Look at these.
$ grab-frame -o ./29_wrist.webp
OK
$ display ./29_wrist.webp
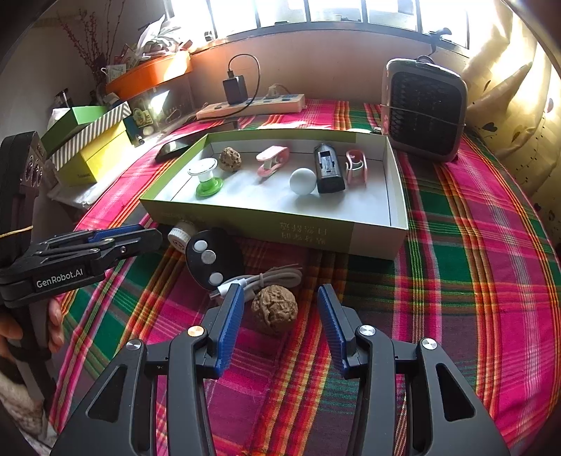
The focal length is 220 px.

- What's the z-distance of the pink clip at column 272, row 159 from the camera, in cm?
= 23.3
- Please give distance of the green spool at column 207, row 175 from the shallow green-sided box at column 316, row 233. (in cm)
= 13.7
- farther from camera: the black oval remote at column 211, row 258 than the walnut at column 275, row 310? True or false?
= True.
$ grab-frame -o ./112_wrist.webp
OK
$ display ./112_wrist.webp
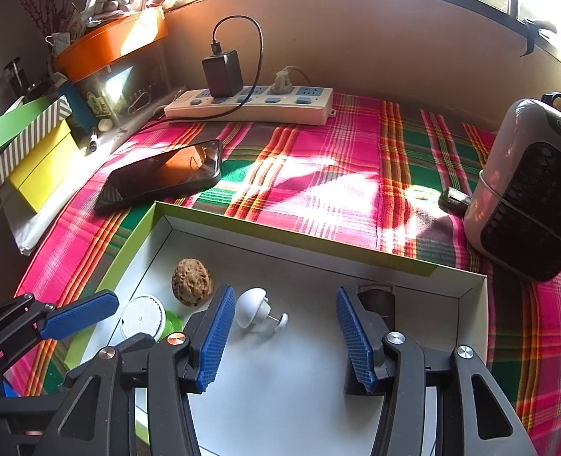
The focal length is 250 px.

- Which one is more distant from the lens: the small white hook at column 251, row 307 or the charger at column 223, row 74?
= charger
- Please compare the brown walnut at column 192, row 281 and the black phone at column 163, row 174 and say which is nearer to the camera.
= brown walnut
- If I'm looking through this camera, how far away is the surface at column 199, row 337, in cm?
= 7.7
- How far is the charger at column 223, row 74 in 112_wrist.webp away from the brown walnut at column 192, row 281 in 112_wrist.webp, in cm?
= 28.0
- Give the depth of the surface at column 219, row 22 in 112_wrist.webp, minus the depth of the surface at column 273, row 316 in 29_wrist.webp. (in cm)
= 13.1
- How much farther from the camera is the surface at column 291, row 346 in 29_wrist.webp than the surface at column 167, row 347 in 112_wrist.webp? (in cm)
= 5.0
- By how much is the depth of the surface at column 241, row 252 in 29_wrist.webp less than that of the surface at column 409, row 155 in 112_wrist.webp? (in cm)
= 8.1
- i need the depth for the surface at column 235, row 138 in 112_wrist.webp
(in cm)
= 28.6
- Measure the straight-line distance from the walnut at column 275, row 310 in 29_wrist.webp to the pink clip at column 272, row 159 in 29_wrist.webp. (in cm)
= 17.4
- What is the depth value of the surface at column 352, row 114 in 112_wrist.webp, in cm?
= 29.8
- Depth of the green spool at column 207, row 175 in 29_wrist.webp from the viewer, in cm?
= 21.5
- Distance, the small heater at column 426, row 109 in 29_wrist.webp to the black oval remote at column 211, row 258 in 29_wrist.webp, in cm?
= 28.3
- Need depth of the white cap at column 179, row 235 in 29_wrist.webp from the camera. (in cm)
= 15.9
